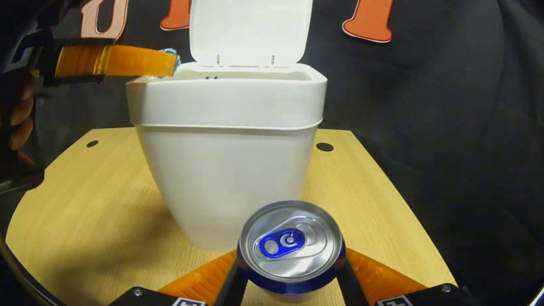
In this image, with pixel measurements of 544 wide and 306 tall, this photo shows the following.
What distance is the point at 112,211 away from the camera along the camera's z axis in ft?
1.17

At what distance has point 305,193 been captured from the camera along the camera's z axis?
17.28 inches

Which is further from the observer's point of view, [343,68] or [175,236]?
[343,68]

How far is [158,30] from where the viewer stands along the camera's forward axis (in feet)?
1.50

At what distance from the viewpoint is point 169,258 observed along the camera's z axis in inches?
11.30

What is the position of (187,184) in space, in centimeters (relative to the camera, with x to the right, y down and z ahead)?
(-9.9, 4.1, 22.9)

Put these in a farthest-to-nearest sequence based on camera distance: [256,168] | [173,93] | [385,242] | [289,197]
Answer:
[385,242] > [289,197] > [256,168] > [173,93]

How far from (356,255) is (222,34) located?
0.38 meters

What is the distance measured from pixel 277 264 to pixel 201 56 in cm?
36.0

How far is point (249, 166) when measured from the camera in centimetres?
21.1

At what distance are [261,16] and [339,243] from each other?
14.01 inches

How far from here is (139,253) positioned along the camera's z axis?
0.28 meters

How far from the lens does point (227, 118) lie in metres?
0.18

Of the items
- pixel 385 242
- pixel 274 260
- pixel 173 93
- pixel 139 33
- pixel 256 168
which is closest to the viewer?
pixel 274 260

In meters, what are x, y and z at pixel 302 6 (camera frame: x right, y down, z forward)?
(0.041, -0.266, 0.256)

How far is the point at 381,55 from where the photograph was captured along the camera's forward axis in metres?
0.51

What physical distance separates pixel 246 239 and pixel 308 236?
36mm

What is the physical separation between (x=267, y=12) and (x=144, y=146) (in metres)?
0.29

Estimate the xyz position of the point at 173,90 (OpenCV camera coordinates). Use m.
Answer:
(-0.087, -0.063, 0.164)

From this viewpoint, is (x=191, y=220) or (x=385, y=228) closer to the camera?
(x=191, y=220)

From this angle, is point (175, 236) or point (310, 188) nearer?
point (175, 236)

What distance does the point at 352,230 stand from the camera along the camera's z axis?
1.151 feet

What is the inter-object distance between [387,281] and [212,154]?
0.19 metres
